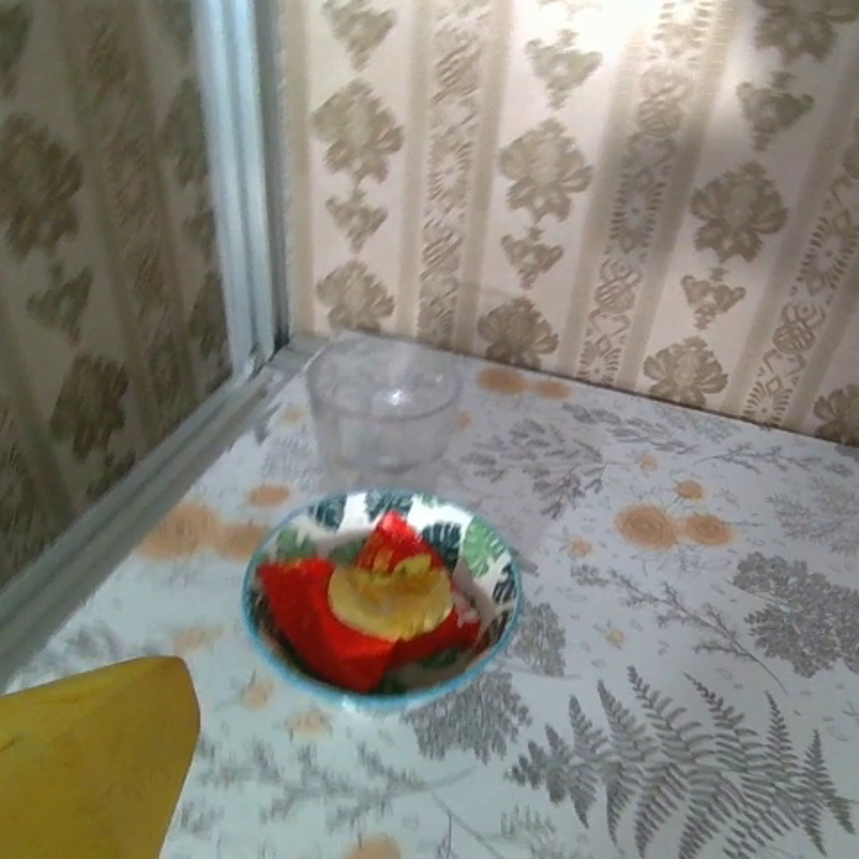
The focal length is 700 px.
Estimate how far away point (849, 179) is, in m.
0.468
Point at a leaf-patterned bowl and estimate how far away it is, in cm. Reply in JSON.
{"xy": [333, 527], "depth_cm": 34.9}
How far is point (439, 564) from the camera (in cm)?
34.8
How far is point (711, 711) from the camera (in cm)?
34.7
